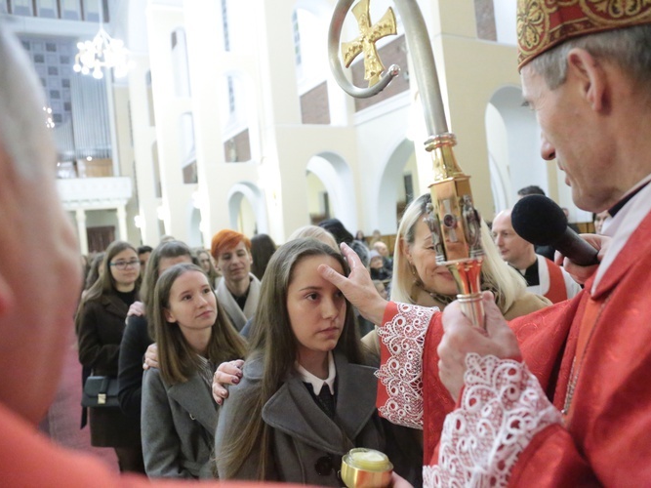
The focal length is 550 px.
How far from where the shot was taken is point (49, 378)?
0.46m

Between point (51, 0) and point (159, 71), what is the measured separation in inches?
492

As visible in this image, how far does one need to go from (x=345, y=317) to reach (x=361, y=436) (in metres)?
0.42

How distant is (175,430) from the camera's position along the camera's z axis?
2396 millimetres

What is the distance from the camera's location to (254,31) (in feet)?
41.2

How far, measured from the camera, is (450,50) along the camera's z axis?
23.4ft

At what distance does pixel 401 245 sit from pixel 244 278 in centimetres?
191

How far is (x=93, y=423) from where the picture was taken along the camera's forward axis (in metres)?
3.33

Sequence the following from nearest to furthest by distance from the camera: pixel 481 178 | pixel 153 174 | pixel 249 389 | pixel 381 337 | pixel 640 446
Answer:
pixel 640 446 < pixel 381 337 < pixel 249 389 < pixel 481 178 < pixel 153 174

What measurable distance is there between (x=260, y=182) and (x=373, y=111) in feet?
10.9

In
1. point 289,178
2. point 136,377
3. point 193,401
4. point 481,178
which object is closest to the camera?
point 193,401

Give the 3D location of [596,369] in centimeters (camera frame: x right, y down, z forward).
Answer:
(43, 20, 87)

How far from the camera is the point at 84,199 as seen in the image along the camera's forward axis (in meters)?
23.1

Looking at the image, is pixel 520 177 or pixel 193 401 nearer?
pixel 193 401

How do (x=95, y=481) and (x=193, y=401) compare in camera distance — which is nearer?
(x=95, y=481)

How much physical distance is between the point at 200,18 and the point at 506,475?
13.8m

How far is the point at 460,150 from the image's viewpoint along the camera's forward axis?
23.5ft

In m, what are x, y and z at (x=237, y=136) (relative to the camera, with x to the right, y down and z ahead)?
(-2.84, -3.49, 17.64)

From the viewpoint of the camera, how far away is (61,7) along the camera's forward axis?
24.5m

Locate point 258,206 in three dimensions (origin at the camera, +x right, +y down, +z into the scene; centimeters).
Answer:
(-184, -102, 1488)

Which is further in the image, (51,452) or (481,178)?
(481,178)

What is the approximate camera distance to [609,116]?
944mm

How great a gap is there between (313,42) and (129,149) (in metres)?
14.1
